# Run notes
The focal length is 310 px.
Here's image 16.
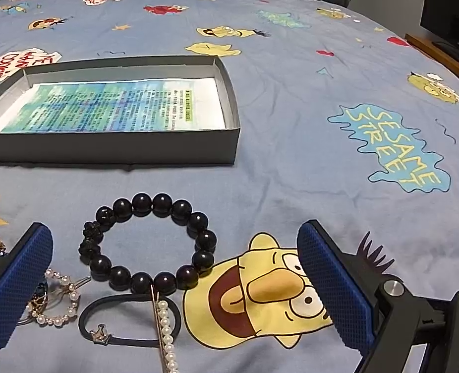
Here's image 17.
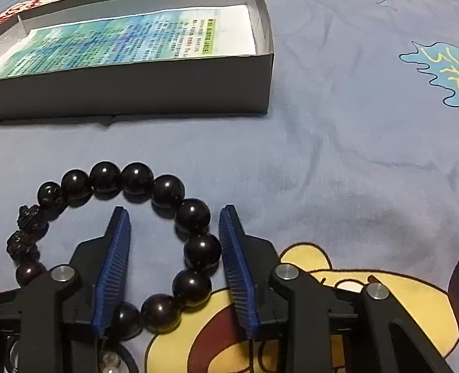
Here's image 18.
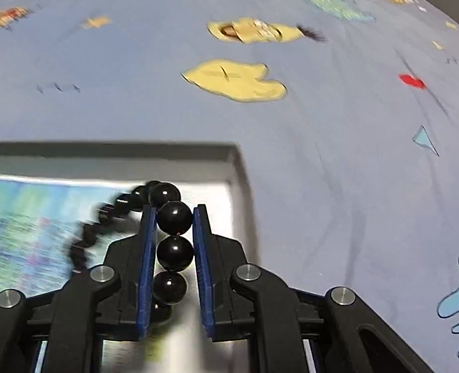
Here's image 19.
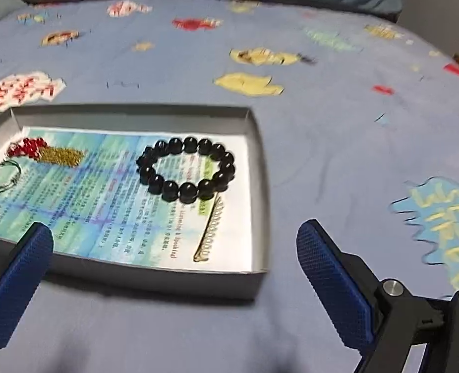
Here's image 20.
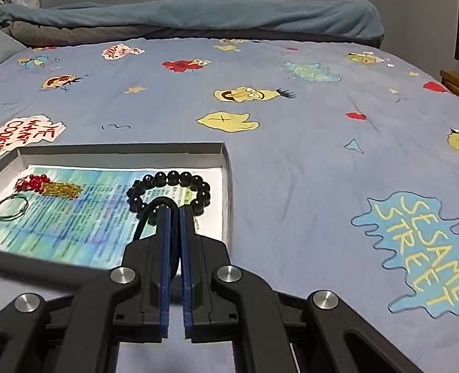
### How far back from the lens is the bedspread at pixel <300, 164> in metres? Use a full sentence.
The estimated depth of the bedspread at pixel <300, 164> from the camera is 0.380 m.

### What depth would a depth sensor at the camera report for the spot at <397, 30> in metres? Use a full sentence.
The range from the camera to the spot at <397, 30> is 1.990 m.

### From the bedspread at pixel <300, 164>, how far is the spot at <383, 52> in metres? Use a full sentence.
The 3D distance between the bedspread at pixel <300, 164> and the spot at <383, 52> comes to 0.868 m.

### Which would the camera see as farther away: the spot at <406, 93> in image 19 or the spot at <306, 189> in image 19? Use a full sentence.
In terms of distance to the camera, between the spot at <406, 93> in image 19 and the spot at <306, 189> in image 19 the larger belongs to the spot at <406, 93> in image 19.

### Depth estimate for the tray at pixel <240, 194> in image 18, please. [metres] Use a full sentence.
The tray at pixel <240, 194> in image 18 has a depth from the camera of 0.173 m.

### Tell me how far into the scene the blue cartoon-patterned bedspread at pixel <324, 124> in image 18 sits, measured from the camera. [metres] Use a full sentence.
The depth of the blue cartoon-patterned bedspread at pixel <324, 124> in image 18 is 0.252 m.

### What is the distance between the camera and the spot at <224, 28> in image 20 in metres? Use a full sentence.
Relative to the camera, the spot at <224, 28> in image 20 sits at a depth of 1.073 m.

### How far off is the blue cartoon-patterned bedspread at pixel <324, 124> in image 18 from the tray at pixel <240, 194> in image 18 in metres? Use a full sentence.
The vector from the tray at pixel <240, 194> in image 18 to the blue cartoon-patterned bedspread at pixel <324, 124> in image 18 has a length of 0.124 m.

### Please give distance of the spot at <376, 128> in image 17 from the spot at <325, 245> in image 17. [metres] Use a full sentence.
The spot at <376, 128> in image 17 and the spot at <325, 245> in image 17 are 0.086 m apart.

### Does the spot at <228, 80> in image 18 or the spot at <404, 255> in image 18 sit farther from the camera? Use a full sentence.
Of the spot at <228, 80> in image 18 and the spot at <404, 255> in image 18, the more remote from the camera is the spot at <228, 80> in image 18.

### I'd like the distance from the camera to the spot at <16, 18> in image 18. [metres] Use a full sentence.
The camera sees the spot at <16, 18> in image 18 at a depth of 0.408 m.

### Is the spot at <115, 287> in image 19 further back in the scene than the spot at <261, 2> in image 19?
No.

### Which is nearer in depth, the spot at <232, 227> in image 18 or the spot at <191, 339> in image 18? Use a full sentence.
Between the spot at <191, 339> in image 18 and the spot at <232, 227> in image 18, the nearer to the camera turns out to be the spot at <191, 339> in image 18.

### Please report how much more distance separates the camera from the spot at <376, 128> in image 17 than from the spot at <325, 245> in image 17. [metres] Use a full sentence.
Behind the spot at <325, 245> in image 17, at a greater camera distance, sits the spot at <376, 128> in image 17, by 0.046 m.

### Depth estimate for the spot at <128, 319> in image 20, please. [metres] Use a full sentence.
The distance from the camera to the spot at <128, 319> in image 20 comes out to 0.069 m.

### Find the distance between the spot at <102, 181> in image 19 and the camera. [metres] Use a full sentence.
The distance between the lens and the spot at <102, 181> in image 19 is 0.260 m.

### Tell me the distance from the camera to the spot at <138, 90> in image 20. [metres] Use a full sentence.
From where the picture was taken, the spot at <138, 90> in image 20 is about 0.613 m away.

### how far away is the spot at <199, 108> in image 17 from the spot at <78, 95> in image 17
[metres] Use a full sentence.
Between the spot at <78, 95> in image 17 and the spot at <199, 108> in image 17, the distance is 0.072 m.

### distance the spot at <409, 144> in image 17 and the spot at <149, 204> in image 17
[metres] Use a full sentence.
The distance of the spot at <409, 144> in image 17 from the spot at <149, 204> in image 17 is about 0.147 m.

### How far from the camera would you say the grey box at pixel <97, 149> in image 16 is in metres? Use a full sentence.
The range from the camera to the grey box at pixel <97, 149> in image 16 is 0.246 m.

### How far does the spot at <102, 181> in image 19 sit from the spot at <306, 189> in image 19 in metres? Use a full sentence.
The 3D distance between the spot at <306, 189> in image 19 and the spot at <102, 181> in image 19 comes to 0.184 m.

